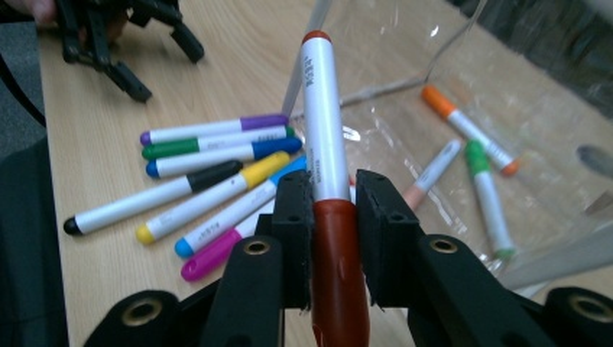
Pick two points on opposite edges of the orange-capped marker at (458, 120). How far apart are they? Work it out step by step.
True span: about 13.4 cm
Edge pixels: (423, 88), (515, 172)
Span in the image = sqrt((515 - 423)^2 + (172 - 88)^2) = 125 px
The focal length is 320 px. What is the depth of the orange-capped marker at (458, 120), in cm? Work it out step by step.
Distance = focal length * true span / span in the image = 320 * 13.4 / 125 = 34.3 cm
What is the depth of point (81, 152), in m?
0.27
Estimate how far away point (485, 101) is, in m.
0.39
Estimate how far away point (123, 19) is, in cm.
32.0
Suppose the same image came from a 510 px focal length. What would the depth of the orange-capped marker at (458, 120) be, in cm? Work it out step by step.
Distance = focal length * true span / span in the image = 510 * 13.4 / 125 = 54.7 cm
